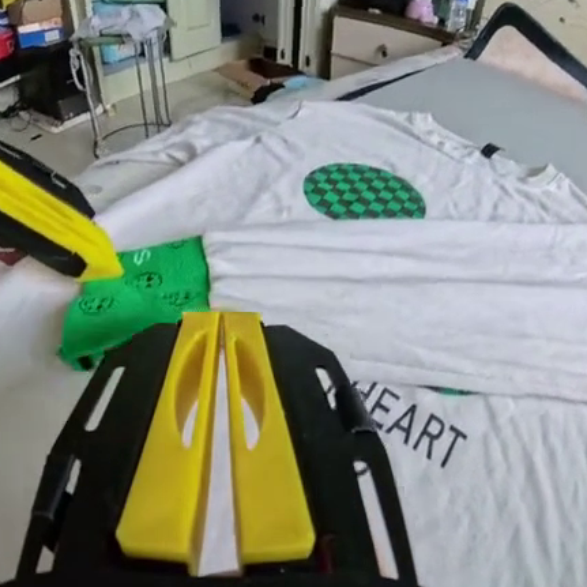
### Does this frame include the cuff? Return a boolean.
True

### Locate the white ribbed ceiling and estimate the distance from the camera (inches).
No white ribbed ceiling in view.

